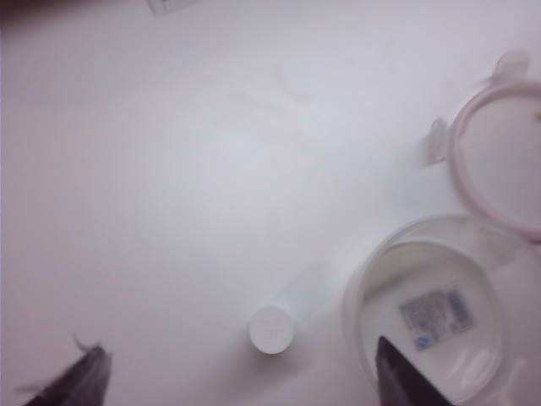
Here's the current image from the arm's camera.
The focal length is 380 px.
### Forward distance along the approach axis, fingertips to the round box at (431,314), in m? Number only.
0.180

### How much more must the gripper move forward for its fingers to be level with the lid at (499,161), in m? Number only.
0.271

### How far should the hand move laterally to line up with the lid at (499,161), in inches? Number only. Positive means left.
-8.4

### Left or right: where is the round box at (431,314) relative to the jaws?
right

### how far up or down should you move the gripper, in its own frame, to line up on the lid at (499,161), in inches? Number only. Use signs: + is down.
2.4

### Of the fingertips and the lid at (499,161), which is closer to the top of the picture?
the lid at (499,161)

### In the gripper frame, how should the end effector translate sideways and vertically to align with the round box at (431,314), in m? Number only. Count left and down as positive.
-0.139, 0.164

